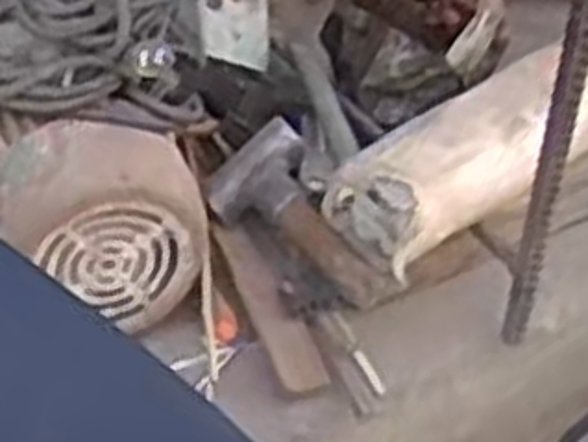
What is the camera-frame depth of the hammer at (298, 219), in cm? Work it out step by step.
Edge pixels: (254, 134), (369, 309)
Real size across the view ≈ 15.9 cm
Size in pixels = √((369 - 254)² + (309 - 134)²) = 209 px
Focal length ≈ 1350 px
Distance = focal length · real size / size in pixels = 1350 · 15.9 / 209 = 102.7 cm
